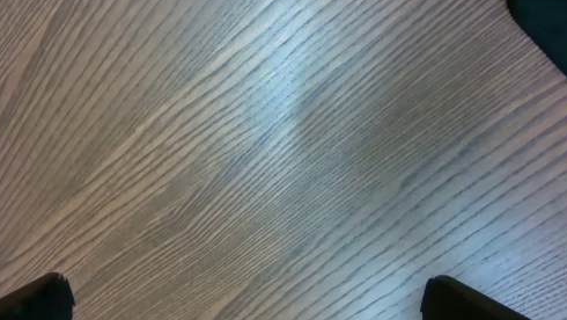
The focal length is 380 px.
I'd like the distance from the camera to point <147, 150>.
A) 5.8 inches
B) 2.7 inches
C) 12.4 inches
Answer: C) 12.4 inches
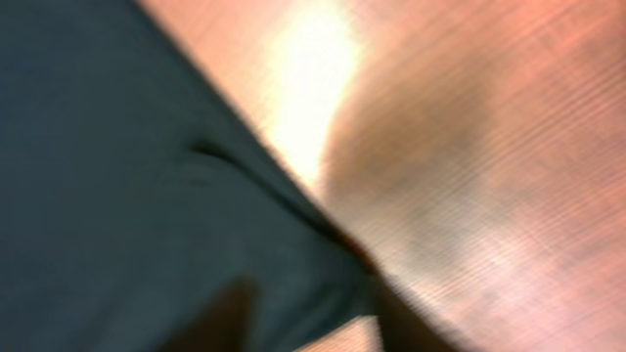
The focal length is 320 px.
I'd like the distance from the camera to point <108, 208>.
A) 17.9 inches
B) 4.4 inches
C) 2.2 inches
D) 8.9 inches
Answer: D) 8.9 inches
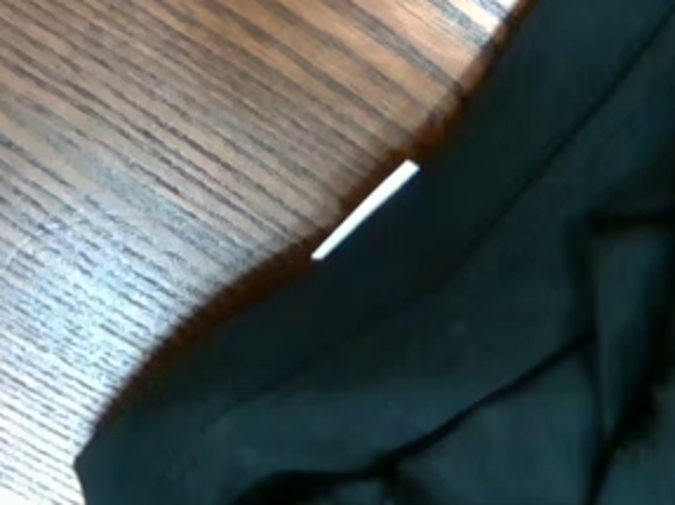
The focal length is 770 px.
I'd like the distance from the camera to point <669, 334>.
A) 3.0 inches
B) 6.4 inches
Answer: B) 6.4 inches
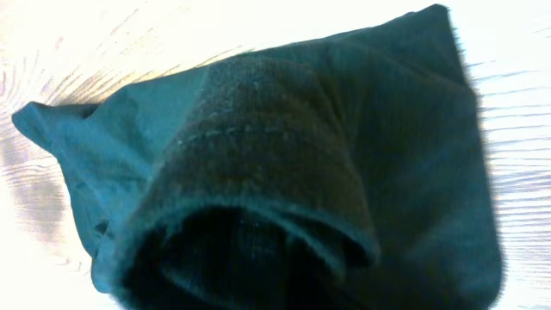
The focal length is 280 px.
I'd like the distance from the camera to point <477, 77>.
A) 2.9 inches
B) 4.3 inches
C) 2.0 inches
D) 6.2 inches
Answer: D) 6.2 inches
